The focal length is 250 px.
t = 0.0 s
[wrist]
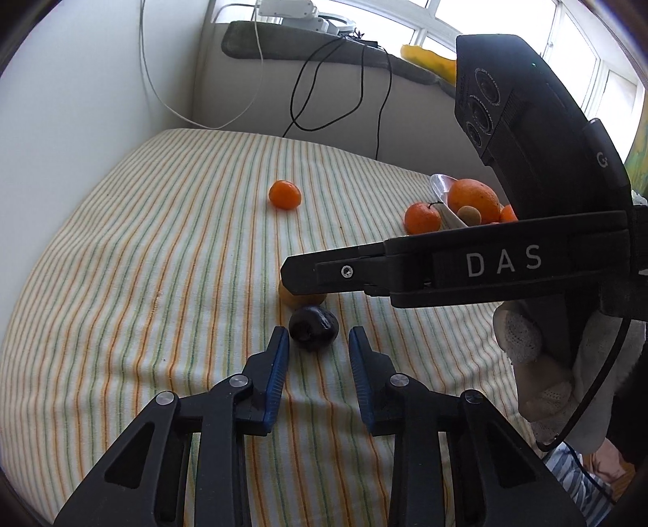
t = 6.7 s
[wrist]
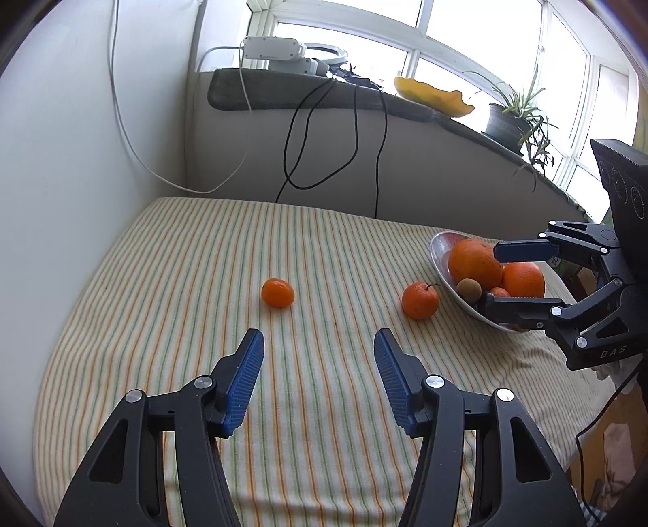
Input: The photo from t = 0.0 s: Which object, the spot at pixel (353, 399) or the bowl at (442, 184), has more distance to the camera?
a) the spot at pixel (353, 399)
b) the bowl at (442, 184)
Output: b
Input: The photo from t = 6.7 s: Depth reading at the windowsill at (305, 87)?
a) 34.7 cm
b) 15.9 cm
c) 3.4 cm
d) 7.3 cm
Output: a
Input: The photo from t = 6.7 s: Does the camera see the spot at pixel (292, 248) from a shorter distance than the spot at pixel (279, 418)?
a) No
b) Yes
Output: a
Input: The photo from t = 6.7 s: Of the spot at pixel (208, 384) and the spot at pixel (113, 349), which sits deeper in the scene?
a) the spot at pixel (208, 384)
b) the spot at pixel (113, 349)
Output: b
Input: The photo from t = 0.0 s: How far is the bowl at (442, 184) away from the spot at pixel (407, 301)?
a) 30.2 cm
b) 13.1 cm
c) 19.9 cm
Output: a
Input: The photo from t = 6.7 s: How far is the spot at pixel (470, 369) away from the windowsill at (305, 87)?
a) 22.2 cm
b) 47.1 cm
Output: b
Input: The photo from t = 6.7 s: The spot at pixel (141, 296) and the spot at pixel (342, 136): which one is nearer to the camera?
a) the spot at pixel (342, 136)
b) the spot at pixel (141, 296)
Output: b
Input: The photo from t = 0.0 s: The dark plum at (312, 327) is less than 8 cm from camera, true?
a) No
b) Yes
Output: a
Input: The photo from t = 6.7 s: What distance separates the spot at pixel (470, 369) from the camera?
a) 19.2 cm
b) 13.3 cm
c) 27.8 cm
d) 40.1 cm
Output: a
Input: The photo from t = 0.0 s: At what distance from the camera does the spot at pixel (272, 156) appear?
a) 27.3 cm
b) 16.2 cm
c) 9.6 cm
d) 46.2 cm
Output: a
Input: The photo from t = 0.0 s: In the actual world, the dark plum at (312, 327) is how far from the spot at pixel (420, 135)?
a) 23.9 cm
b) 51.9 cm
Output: b
